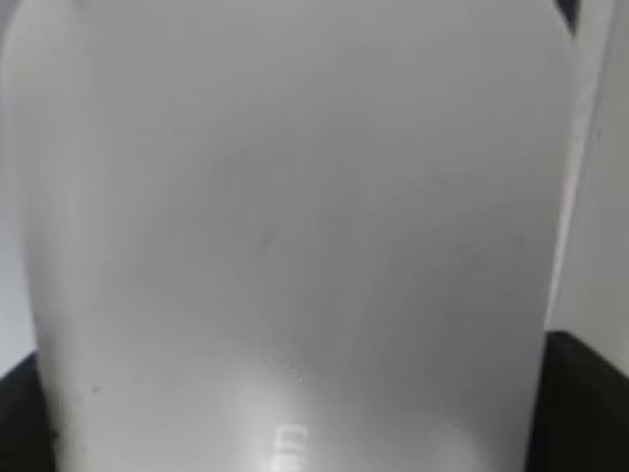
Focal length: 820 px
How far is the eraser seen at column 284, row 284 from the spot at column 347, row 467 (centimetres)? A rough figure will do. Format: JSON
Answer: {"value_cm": 3}
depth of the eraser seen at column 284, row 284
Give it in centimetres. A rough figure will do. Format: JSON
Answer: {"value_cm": 10}
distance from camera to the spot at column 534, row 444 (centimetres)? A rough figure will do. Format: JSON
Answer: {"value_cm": 11}
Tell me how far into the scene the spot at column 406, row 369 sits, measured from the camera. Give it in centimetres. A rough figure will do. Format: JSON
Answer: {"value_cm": 10}
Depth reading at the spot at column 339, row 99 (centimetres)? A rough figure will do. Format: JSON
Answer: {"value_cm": 9}
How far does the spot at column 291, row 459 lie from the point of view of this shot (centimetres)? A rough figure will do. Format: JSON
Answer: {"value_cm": 10}
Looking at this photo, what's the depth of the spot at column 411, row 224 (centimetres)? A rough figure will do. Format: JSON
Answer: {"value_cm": 9}
